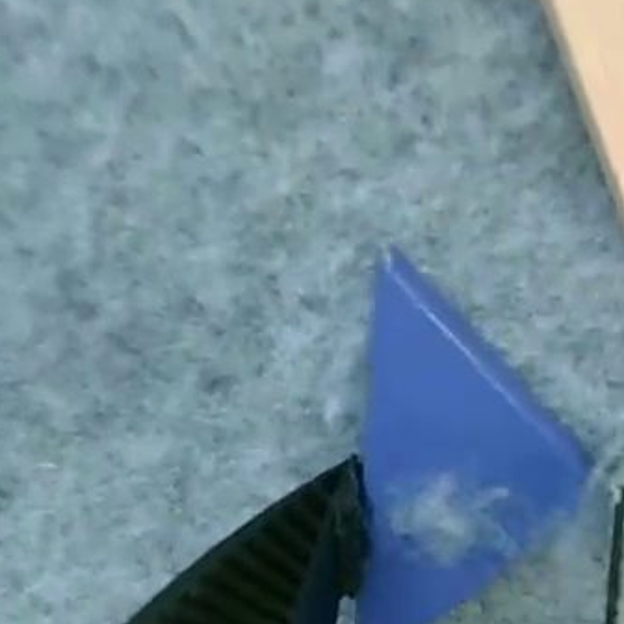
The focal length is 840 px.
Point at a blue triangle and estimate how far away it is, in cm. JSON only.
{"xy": [446, 455], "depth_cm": 11.1}
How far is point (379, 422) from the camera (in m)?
0.111
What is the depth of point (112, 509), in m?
0.124
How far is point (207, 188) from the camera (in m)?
0.103
